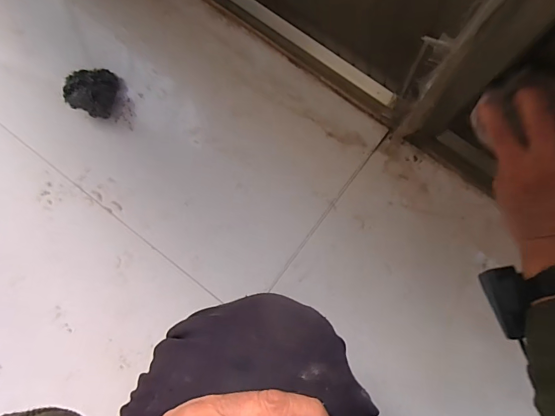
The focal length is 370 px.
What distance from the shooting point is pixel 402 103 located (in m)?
0.551

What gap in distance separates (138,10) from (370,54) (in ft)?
1.467

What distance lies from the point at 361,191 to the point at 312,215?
3.54 inches

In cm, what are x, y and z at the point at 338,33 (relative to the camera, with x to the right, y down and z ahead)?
(9.4, -26.1, 55.7)

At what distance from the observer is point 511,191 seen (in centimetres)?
33.2

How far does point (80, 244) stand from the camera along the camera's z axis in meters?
0.703

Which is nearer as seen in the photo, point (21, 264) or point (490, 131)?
point (490, 131)

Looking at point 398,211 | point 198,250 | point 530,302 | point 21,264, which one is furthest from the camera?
point 21,264

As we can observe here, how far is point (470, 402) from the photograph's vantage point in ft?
1.824

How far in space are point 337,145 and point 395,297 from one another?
0.877 feet

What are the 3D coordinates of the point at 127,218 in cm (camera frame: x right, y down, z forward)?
(-26.4, 1.8, 67.9)

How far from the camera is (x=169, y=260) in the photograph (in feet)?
2.162

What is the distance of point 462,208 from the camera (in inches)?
22.66

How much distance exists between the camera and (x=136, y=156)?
0.695 meters

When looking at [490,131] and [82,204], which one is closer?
[490,131]

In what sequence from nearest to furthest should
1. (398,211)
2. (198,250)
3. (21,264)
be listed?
(398,211), (198,250), (21,264)

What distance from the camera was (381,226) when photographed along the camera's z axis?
1.959ft

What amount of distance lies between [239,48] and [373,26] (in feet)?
0.775

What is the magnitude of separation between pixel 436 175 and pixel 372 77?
7.26 inches

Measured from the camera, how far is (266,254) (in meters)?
0.629

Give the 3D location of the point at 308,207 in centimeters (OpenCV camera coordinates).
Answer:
(5.4, -0.1, 62.0)

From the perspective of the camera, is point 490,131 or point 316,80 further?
point 316,80

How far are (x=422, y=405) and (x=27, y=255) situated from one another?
0.752m
